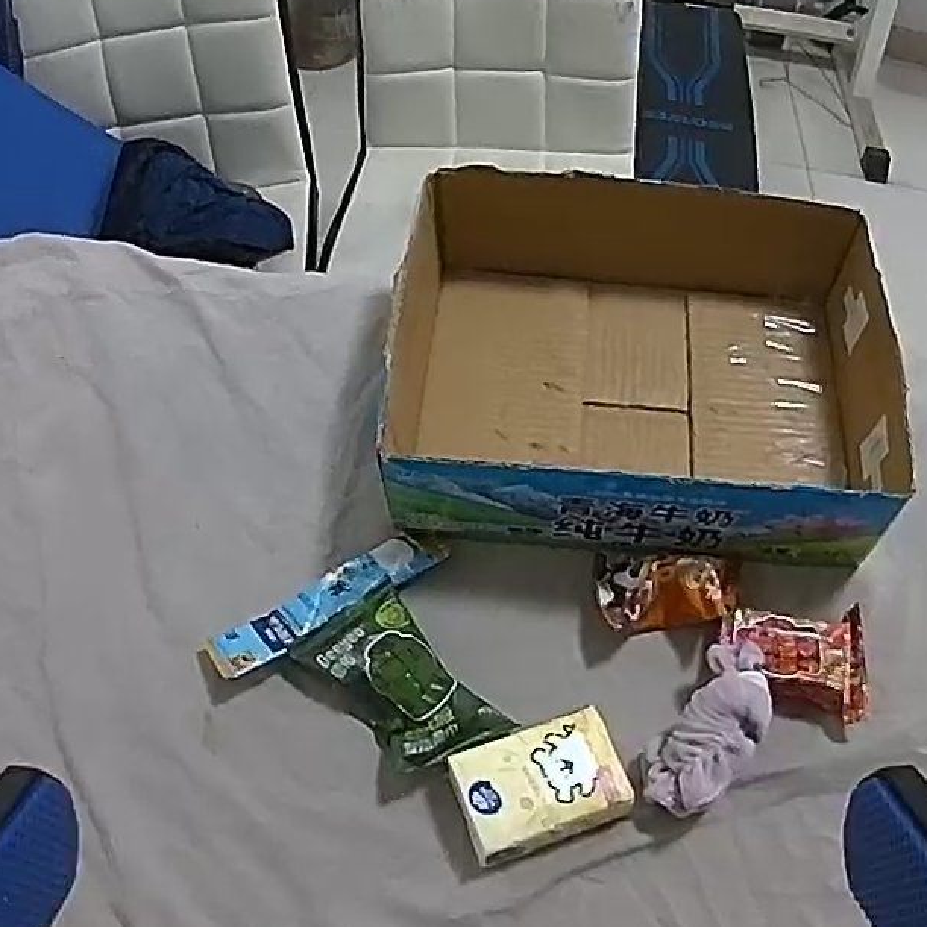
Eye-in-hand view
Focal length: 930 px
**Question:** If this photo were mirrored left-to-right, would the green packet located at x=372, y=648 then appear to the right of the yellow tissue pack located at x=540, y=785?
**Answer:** yes

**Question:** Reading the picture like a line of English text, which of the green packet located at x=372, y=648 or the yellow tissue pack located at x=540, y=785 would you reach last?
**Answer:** the yellow tissue pack

